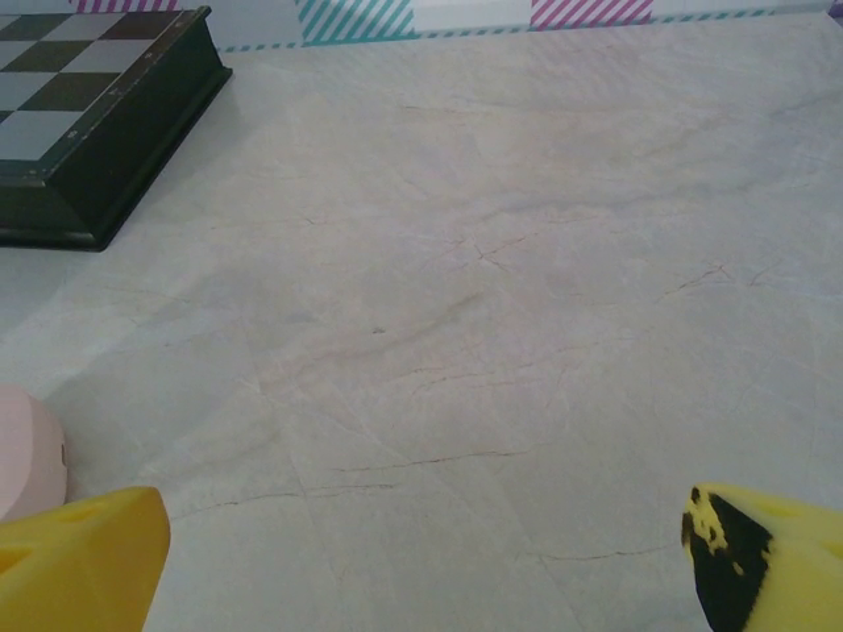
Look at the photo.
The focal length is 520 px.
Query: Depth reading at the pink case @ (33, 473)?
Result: 0.159 m
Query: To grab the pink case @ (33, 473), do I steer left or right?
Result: left
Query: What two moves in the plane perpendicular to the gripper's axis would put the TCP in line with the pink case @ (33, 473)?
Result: 0.120 m left; 0.041 m down
